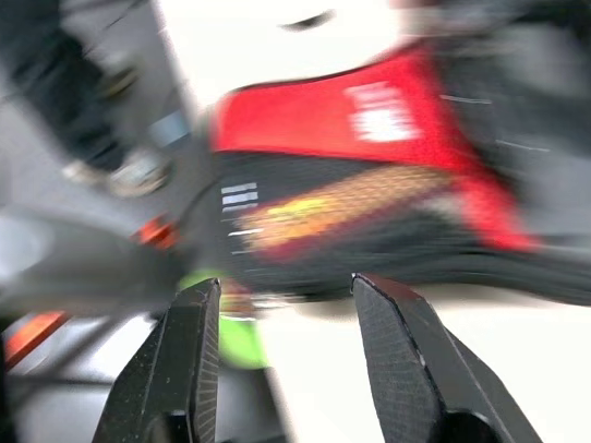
width (the white logo at (382, 119)): 2.9 cm
depth to the white logo at (382, 119): 21.4 cm
